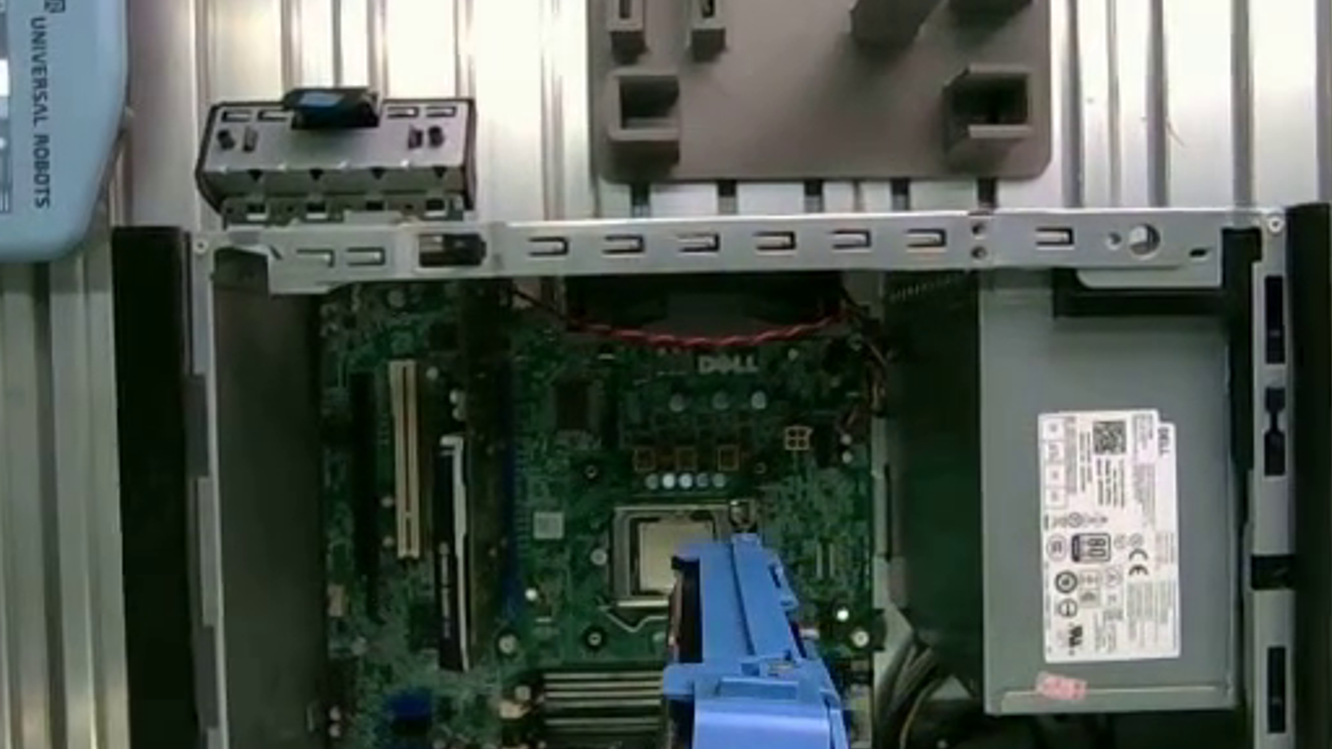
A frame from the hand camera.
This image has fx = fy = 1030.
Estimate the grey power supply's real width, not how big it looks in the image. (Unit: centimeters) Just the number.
7.8
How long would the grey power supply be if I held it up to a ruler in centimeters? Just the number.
12.1
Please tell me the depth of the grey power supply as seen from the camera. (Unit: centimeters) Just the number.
31.5
